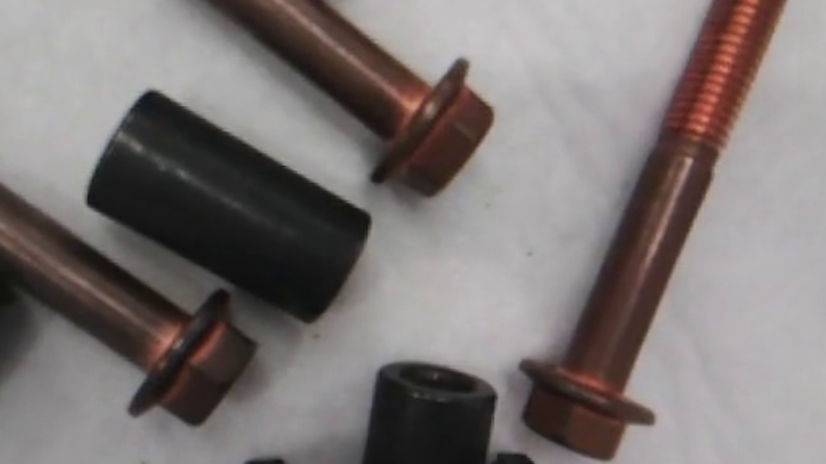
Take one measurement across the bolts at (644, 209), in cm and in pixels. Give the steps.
Physical size ≈ 6.7 cm
Opposite edges: (570, 449), (708, 7)
Size in pixels = √((708 - 570)² + (449 - 7)²) = 463 px
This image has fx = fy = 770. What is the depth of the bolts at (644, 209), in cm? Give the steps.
Depth = focal length · physical size / size in pixels = 770 · 6.7 / 463 = 11.1 cm
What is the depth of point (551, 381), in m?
0.109
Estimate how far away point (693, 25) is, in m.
0.113
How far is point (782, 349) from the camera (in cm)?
12.5
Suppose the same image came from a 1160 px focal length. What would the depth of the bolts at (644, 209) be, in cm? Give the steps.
Depth = focal length · physical size / size in pixels = 1160 · 6.7 / 463 = 16.8 cm
